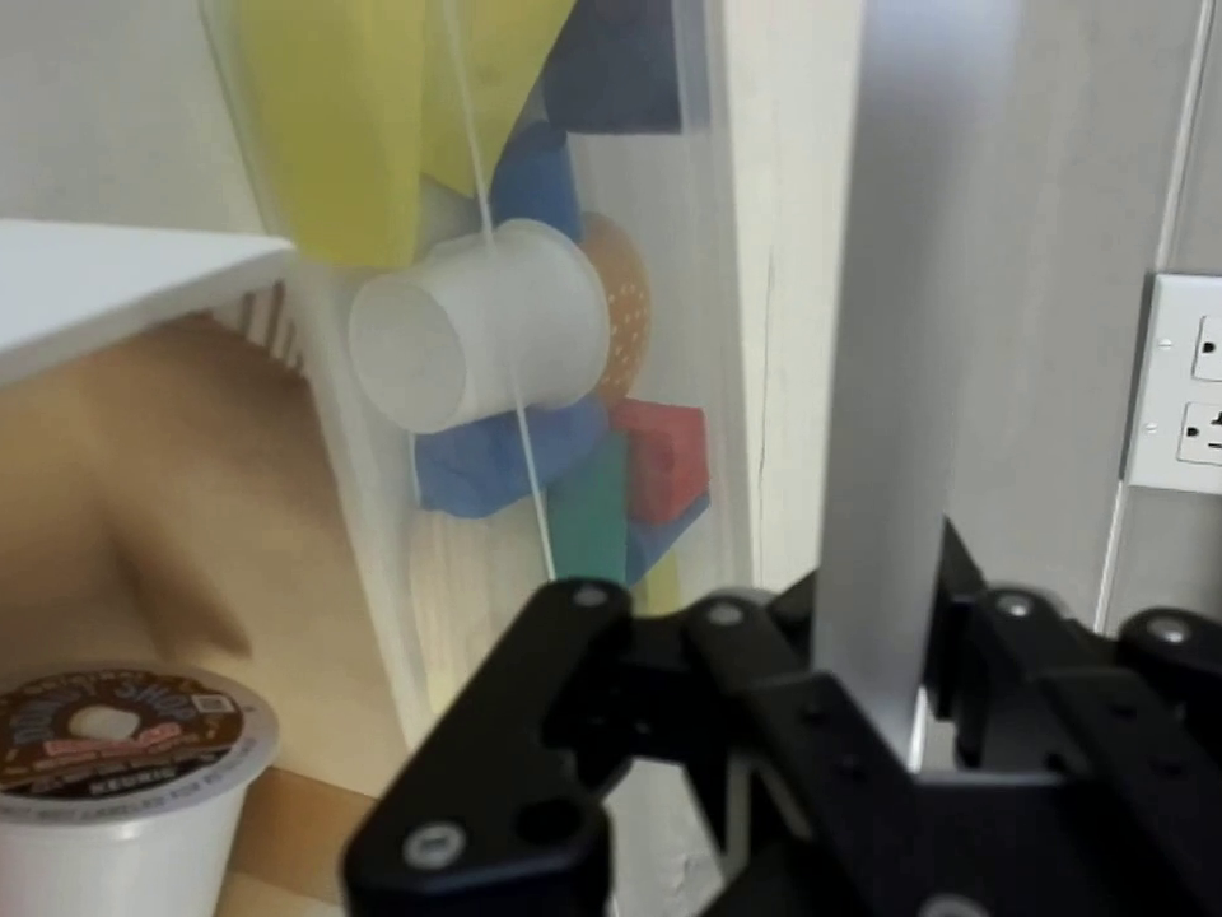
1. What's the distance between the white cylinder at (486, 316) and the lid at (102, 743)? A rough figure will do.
0.11 meters.
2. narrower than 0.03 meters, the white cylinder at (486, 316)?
No.
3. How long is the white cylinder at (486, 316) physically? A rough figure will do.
0.06 meters.
